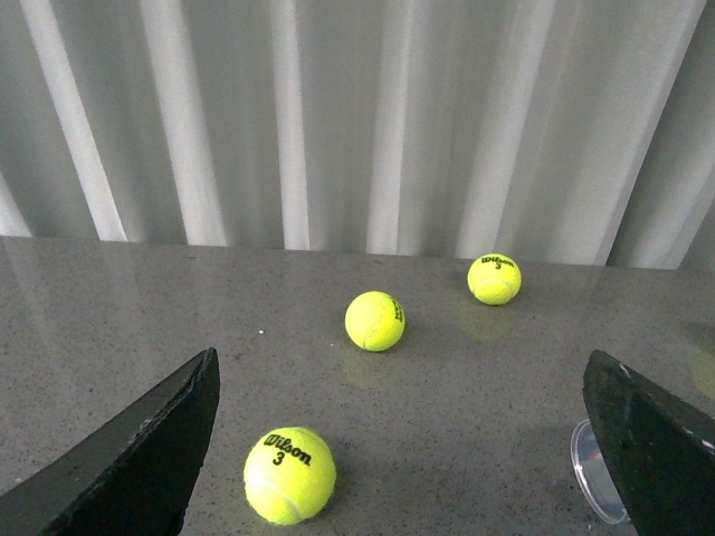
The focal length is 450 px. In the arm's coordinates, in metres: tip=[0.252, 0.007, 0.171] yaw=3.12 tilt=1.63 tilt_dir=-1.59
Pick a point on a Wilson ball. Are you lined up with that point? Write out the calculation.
Wilson ball: at (288, 475)
Going straight down, the gripper lands: below the picture
Offset right in the picture ≈ -0.051 m
Offset up in the picture ≈ 0.136 m
Picture right, in the arm's axes = (cos(yaw), sin(yaw)) = (cos(3.12), sin(3.12)) = (-1.000, 0.022)
Picture up, in the arm's axes = (-sin(yaw), cos(yaw)) = (-0.022, -1.000)
Move = offset right · picture right + offset up · picture up = -0.051 · (-1.000, 0.022) + 0.136 · (-0.022, -1.000) = (0.048, -0.137) m
Goal = tip + move = (0.252, 0.007) + (0.048, -0.137) = (0.300, -0.130) m
Length of the move = √(0.048² + (-0.137)²) = 0.145 m
Lined up (within 0.02 m)? 0.145 ≥ 0.02, so no
